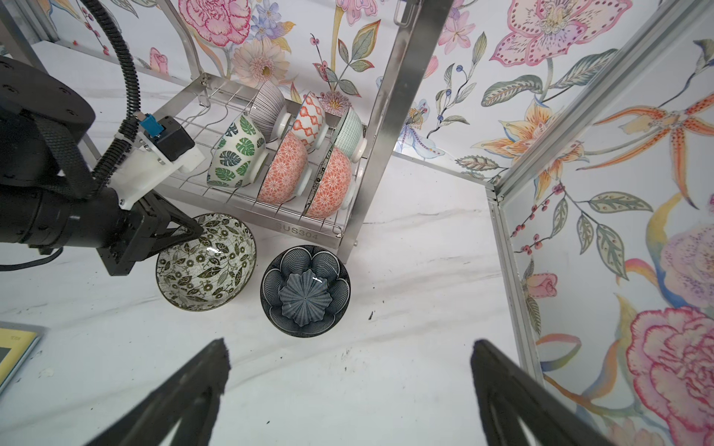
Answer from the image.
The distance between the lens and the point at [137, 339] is 302 millimetres.
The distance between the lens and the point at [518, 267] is 545 millimetres.
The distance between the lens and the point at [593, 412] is 342 millimetres.
